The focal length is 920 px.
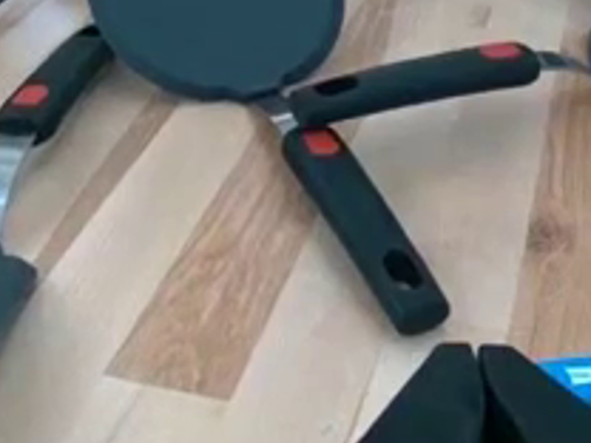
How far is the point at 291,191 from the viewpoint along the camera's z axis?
404mm

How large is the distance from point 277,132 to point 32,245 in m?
0.124

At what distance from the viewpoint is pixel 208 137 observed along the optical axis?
1.441ft

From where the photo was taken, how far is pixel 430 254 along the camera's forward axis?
369mm

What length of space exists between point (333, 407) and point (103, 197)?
152mm

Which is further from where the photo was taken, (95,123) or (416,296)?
(95,123)

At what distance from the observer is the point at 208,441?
30.1cm

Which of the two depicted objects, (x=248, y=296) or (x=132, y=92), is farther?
(x=132, y=92)

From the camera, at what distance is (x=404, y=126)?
442mm

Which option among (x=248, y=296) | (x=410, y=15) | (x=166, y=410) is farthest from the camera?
(x=410, y=15)

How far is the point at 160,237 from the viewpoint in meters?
0.384

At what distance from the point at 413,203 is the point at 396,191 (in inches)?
0.40

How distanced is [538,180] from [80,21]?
0.908 feet

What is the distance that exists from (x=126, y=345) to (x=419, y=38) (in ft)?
0.860

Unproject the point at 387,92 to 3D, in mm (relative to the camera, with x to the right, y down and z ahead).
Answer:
(41, -56, 399)

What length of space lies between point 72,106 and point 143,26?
0.052 m

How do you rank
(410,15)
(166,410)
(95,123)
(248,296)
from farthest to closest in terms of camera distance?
(410,15) > (95,123) > (248,296) > (166,410)

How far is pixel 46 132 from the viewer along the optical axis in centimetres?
41.0

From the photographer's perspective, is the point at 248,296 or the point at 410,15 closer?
the point at 248,296

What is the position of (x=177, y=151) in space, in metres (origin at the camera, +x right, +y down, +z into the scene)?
(-0.053, -0.032, 0.429)

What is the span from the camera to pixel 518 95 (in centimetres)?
46.4

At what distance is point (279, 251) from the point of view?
37.3 centimetres

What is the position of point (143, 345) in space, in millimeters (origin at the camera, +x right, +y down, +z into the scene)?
(-53, 44, 336)
